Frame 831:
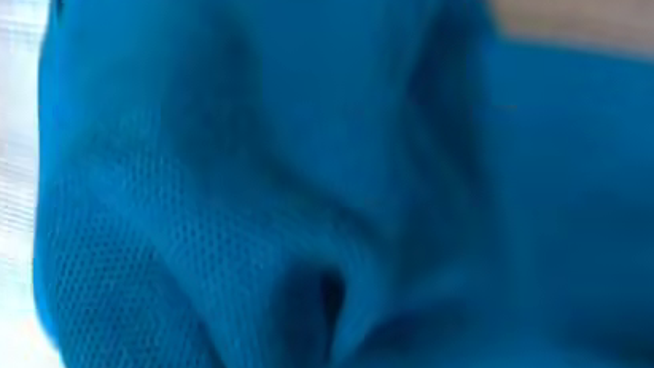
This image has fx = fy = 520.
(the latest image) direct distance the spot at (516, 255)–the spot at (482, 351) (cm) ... 4
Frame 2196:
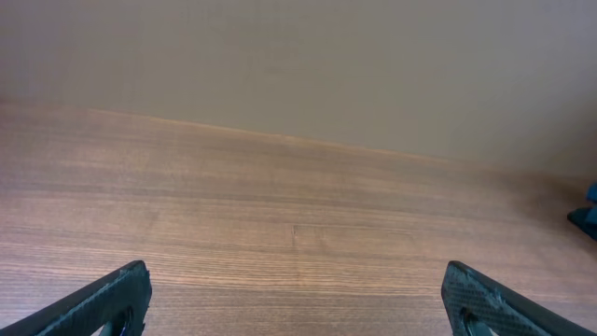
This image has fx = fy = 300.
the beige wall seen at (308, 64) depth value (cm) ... 56
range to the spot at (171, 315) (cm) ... 25
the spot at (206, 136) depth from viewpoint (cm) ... 55
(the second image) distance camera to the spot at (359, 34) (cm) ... 54
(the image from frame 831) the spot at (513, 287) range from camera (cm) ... 21
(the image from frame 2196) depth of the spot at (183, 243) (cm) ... 33
